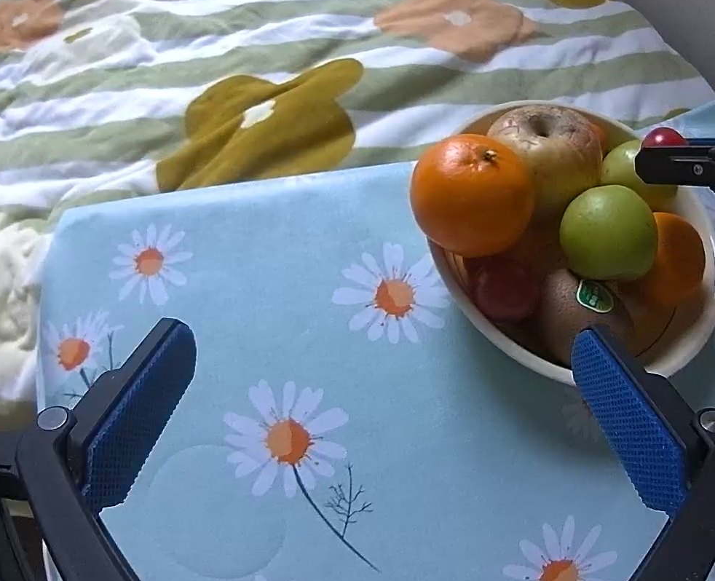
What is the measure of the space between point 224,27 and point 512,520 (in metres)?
0.772

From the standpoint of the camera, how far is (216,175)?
0.491m

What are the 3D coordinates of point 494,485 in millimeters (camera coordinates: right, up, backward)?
(64, -100, -201)

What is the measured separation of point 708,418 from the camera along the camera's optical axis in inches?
2.66

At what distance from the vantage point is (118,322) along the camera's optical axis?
9.10 inches

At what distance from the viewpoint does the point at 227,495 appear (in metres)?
0.197

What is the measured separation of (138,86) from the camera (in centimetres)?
57.7

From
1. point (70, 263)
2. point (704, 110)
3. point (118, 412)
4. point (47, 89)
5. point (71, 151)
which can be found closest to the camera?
point (118, 412)

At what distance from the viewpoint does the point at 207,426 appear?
211 mm

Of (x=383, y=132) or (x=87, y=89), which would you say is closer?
(x=383, y=132)

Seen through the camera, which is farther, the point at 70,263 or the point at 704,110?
the point at 704,110

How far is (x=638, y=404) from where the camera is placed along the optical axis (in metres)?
0.080

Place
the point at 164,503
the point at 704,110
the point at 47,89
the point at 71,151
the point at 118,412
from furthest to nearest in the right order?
the point at 47,89
the point at 71,151
the point at 704,110
the point at 164,503
the point at 118,412

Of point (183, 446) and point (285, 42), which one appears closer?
point (183, 446)

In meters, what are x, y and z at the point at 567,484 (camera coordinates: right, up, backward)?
(0.104, -0.106, -0.200)

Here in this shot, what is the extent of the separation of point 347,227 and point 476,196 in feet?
0.332

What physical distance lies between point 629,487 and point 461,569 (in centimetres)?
9.9

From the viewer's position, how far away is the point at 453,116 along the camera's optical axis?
21.86 inches

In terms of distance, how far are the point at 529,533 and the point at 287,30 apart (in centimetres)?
72.7

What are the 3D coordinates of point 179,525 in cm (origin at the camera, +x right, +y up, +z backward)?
(-8.7, -12.0, -18.8)

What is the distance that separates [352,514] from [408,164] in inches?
8.59

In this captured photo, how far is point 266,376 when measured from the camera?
0.224m

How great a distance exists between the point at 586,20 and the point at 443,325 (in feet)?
2.601
